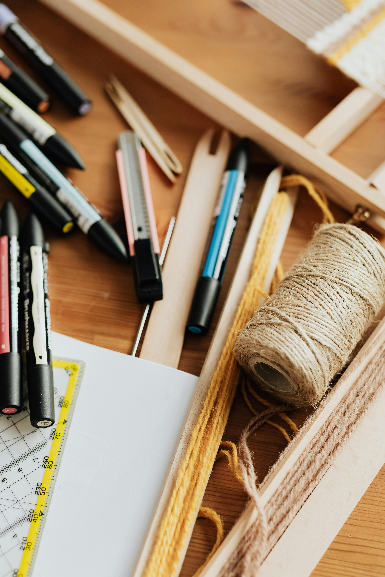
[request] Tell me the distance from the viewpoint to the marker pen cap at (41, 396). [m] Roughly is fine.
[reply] ~0.36 m
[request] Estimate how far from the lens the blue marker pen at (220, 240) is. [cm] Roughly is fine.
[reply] ~41 cm
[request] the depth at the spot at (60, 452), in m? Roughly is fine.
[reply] ~0.36 m
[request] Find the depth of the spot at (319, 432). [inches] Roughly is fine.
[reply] ~14 in
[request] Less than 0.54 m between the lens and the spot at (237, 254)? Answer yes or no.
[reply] Yes
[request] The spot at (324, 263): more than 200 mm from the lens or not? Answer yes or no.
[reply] Yes
